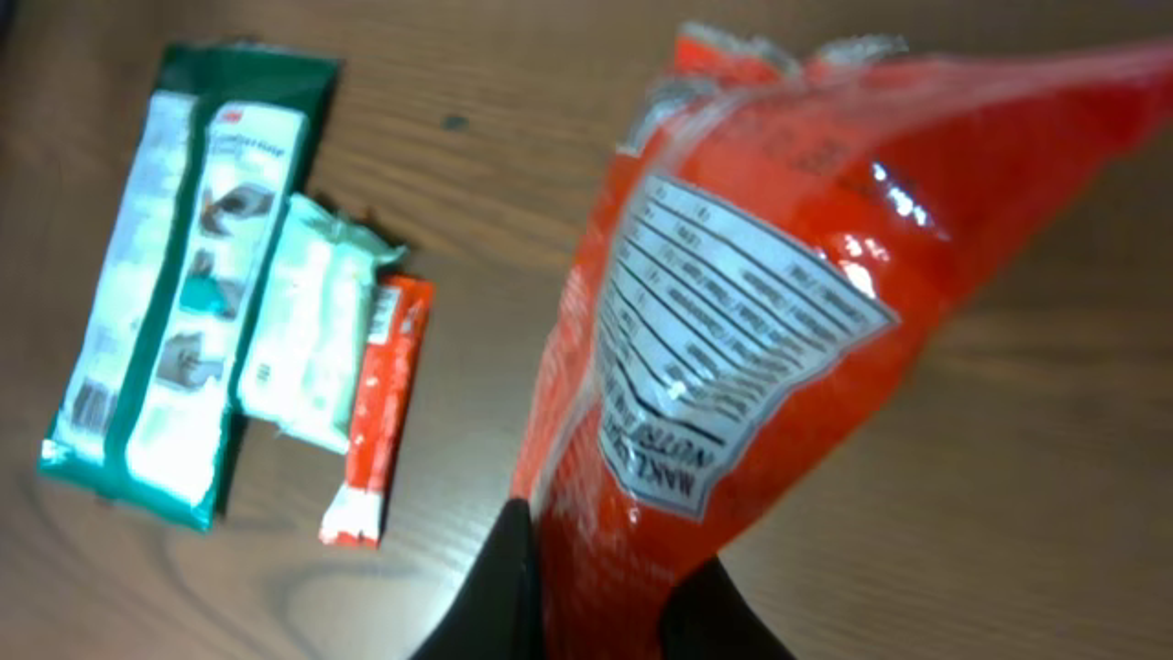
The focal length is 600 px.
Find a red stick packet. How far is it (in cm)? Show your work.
Location: (352, 521)
Opposite edges: (348, 544), (405, 277)
Apparent size = sqrt((405 - 348)**2 + (544 - 277)**2) = 273 px
Real size ~ 15.7 cm
Distance = focal length * real size / apparent size = 600 * 15.7 / 273 = 34.5 cm
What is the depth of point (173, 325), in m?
0.363
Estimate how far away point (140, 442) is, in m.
0.359
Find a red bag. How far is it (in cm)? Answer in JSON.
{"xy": [836, 263], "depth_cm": 6.7}
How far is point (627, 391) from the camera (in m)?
0.074
